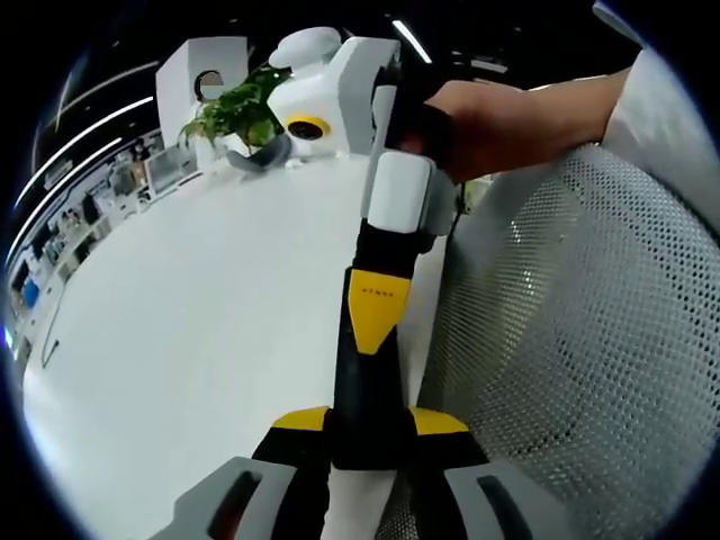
Quick one: depth of the point at 245,136? Reply in plain English. -> The point at 245,136 sits 46.9cm from the camera.
the depth at the point at 320,178? Reply in plain English. -> Seen from the camera, the point at 320,178 lies at a depth of 41.5cm.
How far is the point at 245,136 from the point at 464,349? Reply in plain English. -> distance from the point at 245,136 to the point at 464,349 is roughly 68.2cm
Nearer to camera: the point at 464,349, or the point at 456,291? Reply in plain English. -> Of the point at 464,349 and the point at 456,291, the camera is closer to the point at 464,349.
Estimate the camera's range to the point at 171,280. Reply in plain English. -> Judging by eye, the point at 171,280 is 21.7cm from the camera.
Identify whichever of the point at 322,404 and the point at 230,145 lies farther from the camera. Reply in plain English. -> Looking at the point at 322,404 and the point at 230,145, the one further back is the point at 230,145.
